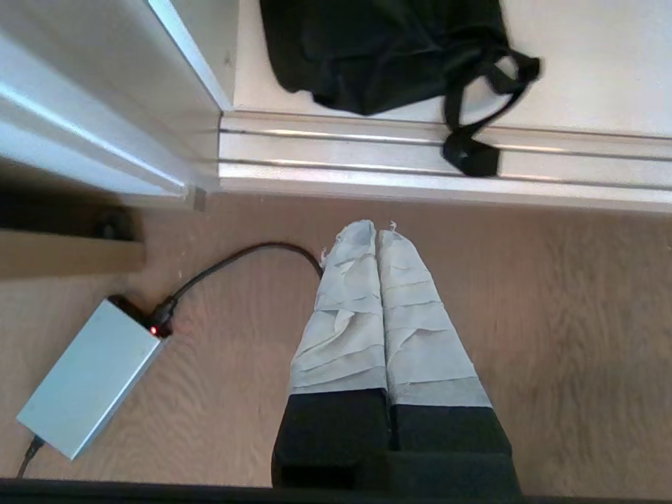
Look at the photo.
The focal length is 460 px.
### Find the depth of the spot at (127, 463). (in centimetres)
69.2

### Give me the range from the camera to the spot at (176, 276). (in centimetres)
70.7

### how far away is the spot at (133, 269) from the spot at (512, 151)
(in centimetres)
57.4

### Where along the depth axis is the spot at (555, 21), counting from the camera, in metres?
0.658

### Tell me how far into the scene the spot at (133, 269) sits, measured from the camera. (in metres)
0.649

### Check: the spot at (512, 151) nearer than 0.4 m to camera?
nope

